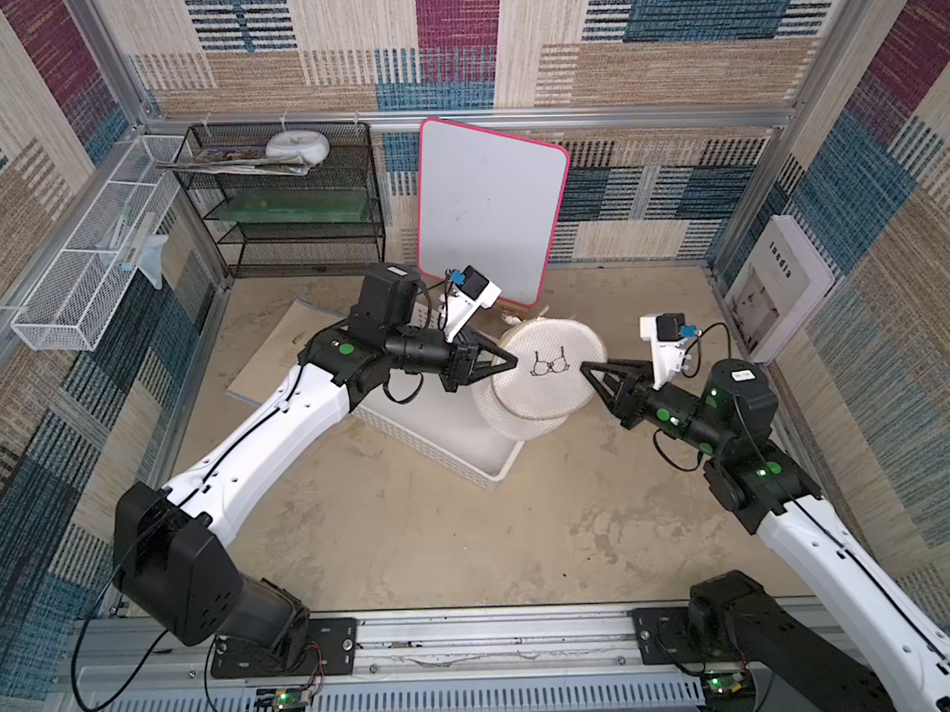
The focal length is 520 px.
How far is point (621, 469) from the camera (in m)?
0.93
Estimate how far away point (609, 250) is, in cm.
124.7
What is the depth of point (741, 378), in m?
0.56
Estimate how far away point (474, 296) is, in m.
0.63
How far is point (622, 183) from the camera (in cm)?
110.3
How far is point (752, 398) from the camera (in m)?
0.54
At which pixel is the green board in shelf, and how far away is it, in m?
(242, 206), 1.005 m
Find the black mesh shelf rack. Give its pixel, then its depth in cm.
(280, 204), 99.8 cm
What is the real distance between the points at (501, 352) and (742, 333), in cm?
71.7
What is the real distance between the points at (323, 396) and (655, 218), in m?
0.94
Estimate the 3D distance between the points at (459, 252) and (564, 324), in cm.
49.4
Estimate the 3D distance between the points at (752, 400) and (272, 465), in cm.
47.9
